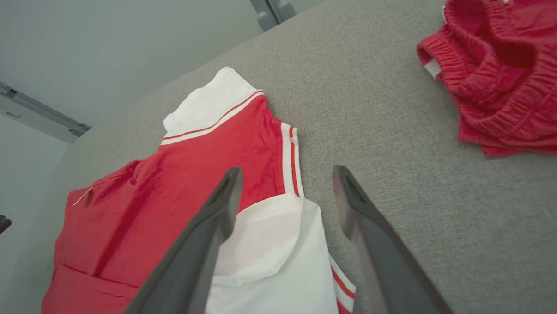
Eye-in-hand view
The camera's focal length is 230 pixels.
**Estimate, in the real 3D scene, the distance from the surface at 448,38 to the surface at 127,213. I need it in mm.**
379

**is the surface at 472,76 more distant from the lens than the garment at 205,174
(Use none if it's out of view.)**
no

